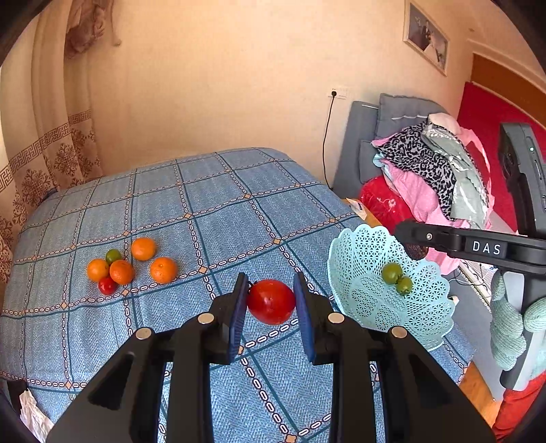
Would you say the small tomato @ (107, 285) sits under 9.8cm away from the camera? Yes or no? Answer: no
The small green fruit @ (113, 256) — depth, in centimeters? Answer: 25.7cm
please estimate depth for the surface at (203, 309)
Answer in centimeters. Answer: 24.7cm
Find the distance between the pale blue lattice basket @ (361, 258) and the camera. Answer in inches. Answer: 12.2in
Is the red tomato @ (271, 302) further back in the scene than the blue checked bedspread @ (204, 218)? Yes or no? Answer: no
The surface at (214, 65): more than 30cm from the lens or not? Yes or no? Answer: yes
